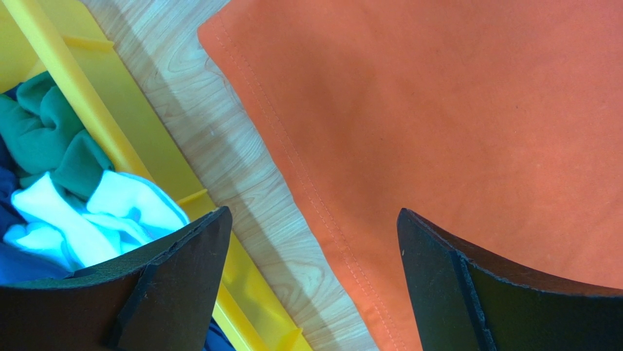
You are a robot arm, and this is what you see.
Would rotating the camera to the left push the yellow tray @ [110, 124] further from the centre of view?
no
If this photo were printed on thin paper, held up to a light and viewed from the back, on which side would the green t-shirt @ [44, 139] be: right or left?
right
